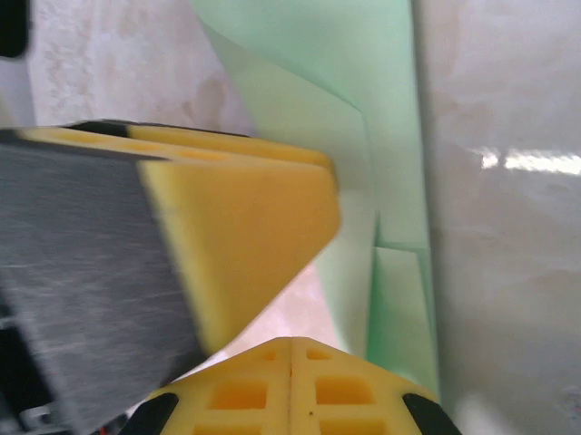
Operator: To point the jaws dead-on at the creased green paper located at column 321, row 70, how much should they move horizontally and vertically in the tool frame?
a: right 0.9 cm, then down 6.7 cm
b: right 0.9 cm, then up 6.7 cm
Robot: b
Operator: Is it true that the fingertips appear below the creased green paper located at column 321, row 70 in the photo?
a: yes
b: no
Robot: a
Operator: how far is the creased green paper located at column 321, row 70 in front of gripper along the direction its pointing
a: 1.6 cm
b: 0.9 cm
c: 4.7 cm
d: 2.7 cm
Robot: c
